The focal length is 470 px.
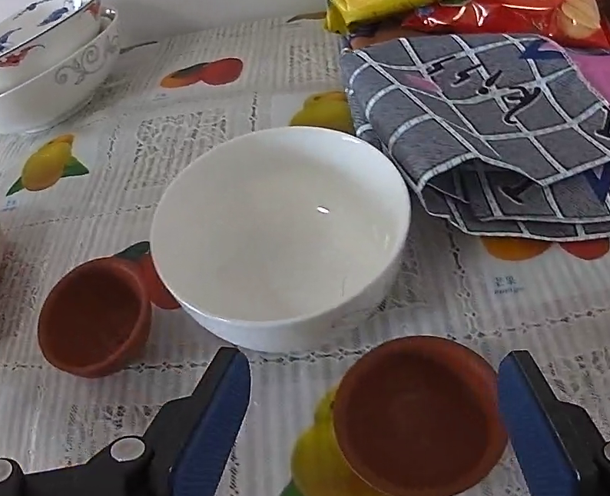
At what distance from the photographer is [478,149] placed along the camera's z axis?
223 mm

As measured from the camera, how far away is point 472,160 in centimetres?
26.9

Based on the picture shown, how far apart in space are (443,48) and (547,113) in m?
0.093

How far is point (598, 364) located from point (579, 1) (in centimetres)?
31.3

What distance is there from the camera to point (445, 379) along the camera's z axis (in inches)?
7.53

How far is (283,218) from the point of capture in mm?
264

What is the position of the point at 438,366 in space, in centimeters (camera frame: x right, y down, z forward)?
(5.6, 5.1, 19.3)

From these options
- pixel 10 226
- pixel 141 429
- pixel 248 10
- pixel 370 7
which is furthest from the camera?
pixel 248 10

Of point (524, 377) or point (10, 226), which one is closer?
point (524, 377)

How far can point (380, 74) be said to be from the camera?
11.44 inches

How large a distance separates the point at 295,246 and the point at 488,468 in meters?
0.152

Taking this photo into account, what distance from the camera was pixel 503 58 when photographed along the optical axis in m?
0.302

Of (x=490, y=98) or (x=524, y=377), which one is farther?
(x=490, y=98)

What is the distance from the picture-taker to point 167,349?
24.8 centimetres

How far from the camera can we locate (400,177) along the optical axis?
219 mm

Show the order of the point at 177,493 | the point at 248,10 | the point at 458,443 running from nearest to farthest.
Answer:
the point at 177,493 < the point at 458,443 < the point at 248,10

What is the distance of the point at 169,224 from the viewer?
227 mm

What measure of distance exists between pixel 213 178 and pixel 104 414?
0.460ft

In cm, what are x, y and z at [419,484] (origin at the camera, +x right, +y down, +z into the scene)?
(4.1, 9.1, 16.1)

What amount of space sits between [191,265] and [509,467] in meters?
0.175

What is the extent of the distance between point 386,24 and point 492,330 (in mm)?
336

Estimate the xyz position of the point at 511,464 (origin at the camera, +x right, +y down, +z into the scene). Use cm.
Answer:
(8.8, 9.7, 18.0)

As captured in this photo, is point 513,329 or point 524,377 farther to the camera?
point 513,329
